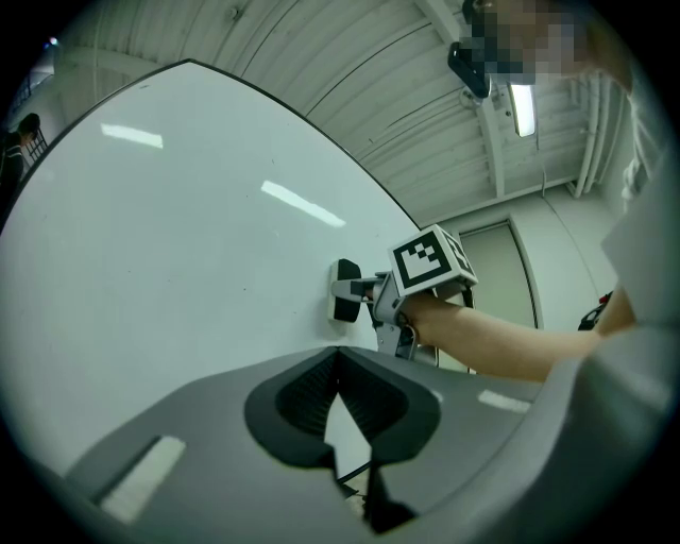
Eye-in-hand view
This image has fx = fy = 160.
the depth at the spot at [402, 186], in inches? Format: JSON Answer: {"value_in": 66}
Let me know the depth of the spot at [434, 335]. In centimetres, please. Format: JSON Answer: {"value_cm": 18}
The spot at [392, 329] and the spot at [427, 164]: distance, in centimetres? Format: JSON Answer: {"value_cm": 188}
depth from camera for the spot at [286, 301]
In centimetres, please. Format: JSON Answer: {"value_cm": 22}
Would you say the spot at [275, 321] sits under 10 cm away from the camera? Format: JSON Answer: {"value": false}
